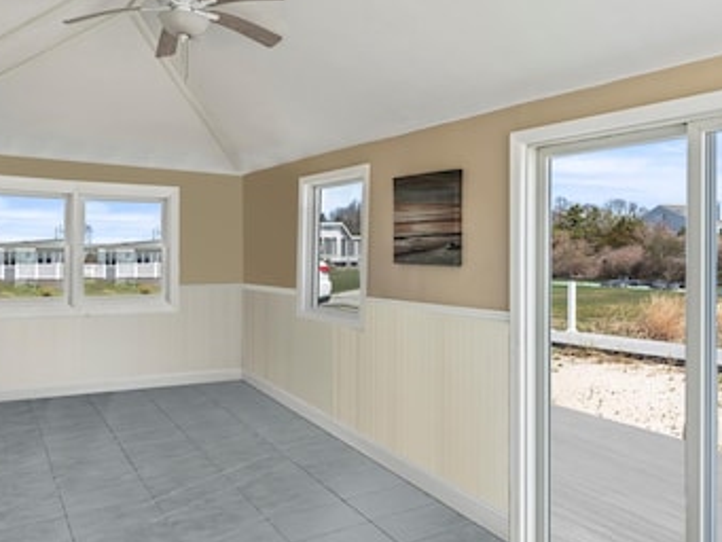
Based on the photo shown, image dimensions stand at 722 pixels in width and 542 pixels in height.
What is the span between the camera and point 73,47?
400cm

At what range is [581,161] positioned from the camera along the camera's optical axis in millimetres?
2956

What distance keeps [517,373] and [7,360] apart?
4504 mm

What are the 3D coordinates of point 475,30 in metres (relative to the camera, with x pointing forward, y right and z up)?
(2.79, 0.52, 1.14)

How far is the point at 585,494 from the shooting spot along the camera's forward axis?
3.56 m

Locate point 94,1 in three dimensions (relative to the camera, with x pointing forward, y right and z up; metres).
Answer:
(3.46, -1.76, 1.78)

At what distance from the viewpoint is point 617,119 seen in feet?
8.68

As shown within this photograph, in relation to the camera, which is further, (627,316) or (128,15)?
(128,15)

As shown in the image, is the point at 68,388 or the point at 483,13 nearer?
the point at 483,13

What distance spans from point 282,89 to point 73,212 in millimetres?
2647

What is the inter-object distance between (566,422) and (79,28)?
447 centimetres

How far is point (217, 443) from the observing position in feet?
13.9

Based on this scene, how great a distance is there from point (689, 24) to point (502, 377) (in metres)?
1.79

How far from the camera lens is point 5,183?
4.87 meters

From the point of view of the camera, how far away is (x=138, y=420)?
15.4 feet

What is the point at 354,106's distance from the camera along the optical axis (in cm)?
390

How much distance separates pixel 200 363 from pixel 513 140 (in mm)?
4224

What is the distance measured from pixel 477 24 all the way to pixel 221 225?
406 cm

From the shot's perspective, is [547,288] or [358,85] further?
[358,85]

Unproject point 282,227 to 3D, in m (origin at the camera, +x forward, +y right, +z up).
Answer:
(5.45, -0.79, 0.42)

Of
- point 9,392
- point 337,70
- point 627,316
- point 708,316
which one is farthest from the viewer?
point 9,392

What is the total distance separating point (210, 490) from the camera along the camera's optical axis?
3450mm

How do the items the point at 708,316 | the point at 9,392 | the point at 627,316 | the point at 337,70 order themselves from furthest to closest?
the point at 9,392 > the point at 337,70 > the point at 627,316 > the point at 708,316
